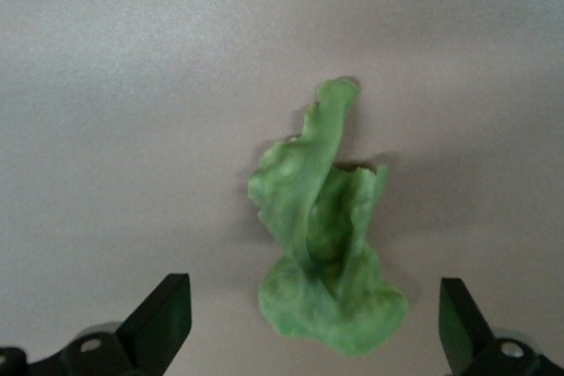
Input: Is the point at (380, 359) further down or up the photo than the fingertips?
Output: The point at (380, 359) is further down in the photo.
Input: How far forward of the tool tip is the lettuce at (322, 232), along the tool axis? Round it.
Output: Along the tool axis, the lettuce at (322, 232) sits beyond the tool tip by 2 cm.
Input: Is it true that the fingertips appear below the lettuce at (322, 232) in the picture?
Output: Yep.
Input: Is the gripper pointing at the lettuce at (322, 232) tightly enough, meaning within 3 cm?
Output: yep
